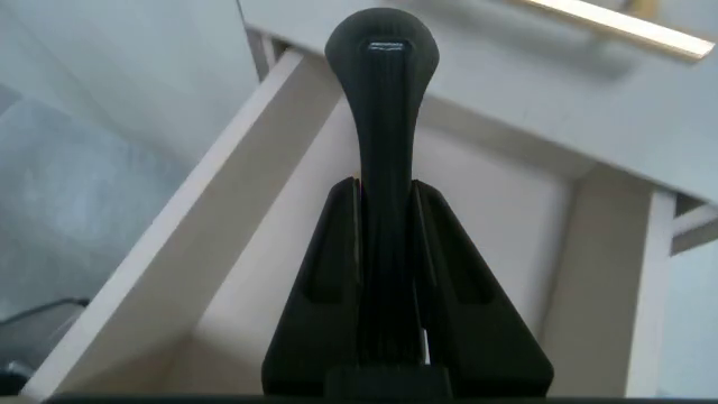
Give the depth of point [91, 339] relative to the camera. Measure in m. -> 0.241 meters
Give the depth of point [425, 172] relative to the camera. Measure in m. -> 0.481 meters
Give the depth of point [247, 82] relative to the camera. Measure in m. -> 0.379 meters
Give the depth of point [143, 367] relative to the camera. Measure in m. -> 0.311 meters
